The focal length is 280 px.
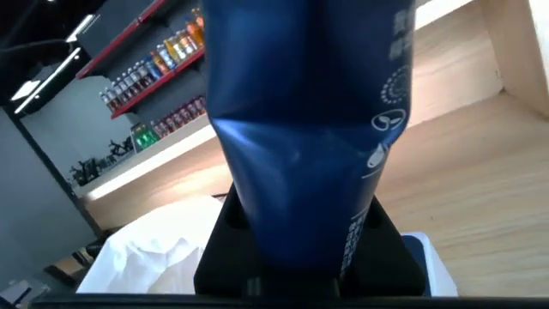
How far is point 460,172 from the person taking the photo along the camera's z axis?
12.08 inches

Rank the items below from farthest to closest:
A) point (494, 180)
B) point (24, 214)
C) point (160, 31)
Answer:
point (160, 31) → point (24, 214) → point (494, 180)

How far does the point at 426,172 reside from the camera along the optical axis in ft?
1.10

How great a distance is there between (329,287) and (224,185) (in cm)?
53.3

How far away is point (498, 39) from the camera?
13.24 inches

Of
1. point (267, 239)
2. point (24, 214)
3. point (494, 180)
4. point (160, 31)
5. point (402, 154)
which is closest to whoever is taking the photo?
point (267, 239)

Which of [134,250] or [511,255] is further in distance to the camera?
[134,250]

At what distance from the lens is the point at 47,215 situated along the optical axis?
535 millimetres

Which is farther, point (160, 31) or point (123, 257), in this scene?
point (160, 31)

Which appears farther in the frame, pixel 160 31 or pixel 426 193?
pixel 160 31

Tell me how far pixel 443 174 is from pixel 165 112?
214.5 centimetres

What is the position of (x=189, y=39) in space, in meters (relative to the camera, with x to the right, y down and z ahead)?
(-0.548, -0.748, 1.828)

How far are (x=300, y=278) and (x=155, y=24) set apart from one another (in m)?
2.18

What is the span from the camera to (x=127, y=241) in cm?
38.7

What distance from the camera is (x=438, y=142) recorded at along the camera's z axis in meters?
0.36

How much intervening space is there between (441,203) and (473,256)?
0.219ft

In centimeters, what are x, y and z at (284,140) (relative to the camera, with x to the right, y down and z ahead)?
(0.2, -0.2, 5.1)

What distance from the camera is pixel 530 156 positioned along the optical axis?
27.4 centimetres

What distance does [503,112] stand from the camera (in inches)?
13.39

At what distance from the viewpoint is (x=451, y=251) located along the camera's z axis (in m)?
0.25

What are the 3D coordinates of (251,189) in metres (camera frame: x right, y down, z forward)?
(-0.004, 0.007, 0.058)

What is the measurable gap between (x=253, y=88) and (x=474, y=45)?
0.41m

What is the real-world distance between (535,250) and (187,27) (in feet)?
6.45
